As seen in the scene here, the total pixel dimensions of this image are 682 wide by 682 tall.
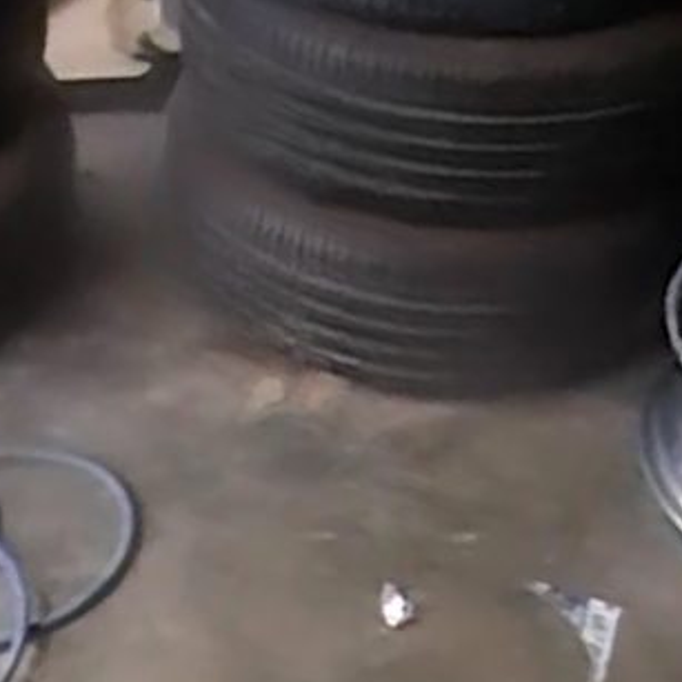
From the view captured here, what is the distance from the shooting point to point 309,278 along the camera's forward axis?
4.904 ft

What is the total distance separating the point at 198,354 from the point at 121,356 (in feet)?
0.301

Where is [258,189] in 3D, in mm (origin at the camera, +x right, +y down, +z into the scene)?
(-88, -162, 1507)

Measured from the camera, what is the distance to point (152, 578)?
1.377 metres

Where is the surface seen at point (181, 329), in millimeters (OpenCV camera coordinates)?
(-187, -14, 1653)

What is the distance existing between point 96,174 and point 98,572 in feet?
2.472

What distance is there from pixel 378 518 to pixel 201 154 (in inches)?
17.82

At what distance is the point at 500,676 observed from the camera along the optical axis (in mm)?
1313

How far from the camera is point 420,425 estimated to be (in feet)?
4.903

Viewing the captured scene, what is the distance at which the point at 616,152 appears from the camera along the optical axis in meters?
1.384

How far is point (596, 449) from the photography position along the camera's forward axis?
4.881 ft

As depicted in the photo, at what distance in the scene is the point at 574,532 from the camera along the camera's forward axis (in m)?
1.437

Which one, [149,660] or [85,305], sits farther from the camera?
[85,305]

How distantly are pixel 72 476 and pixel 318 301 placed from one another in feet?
1.035

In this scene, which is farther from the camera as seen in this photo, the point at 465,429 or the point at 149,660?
the point at 465,429

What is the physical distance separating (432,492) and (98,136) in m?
0.813

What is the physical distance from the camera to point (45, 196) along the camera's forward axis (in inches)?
56.60

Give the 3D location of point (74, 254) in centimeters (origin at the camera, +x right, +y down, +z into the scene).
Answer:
(-27.9, -9.1, 147.7)

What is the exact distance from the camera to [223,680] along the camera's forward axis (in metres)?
1.296

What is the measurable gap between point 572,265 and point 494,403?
0.168m

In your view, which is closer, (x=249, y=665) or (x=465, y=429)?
(x=249, y=665)
